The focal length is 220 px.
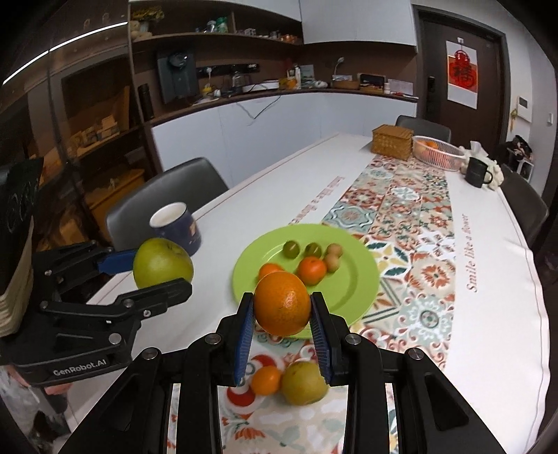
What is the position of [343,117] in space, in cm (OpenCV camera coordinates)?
(55.2, -110.8, 166.6)

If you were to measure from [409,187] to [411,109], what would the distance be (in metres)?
1.354

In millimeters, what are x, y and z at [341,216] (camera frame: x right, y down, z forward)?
(124, -50, 440)

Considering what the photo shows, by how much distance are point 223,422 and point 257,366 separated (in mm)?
83

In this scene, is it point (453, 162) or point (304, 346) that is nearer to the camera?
point (304, 346)

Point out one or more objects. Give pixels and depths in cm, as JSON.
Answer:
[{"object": "orange", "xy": [282, 302], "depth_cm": 9.5}]

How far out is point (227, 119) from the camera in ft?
3.331

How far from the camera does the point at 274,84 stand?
45.08 inches

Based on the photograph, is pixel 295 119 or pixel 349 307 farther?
pixel 295 119

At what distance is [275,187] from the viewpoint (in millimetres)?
572

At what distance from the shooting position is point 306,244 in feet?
1.213

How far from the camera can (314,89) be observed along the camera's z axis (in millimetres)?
1537

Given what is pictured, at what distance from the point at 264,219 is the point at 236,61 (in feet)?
5.349

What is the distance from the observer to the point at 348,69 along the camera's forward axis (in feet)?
4.977

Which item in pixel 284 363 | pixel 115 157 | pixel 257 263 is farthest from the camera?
pixel 115 157

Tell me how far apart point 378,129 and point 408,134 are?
0.427 feet

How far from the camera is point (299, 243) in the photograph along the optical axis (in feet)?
1.223

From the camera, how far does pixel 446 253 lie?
0.325 m
